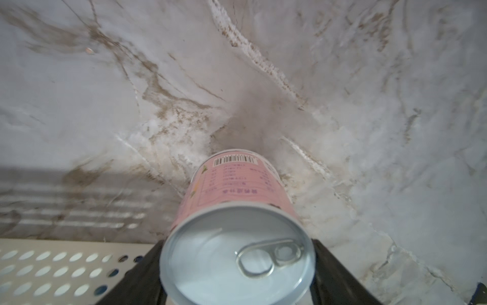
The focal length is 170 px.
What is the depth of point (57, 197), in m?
0.173
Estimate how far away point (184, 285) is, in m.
0.086
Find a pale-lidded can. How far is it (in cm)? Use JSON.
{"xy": [239, 256], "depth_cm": 8.2}
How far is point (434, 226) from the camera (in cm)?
21.0
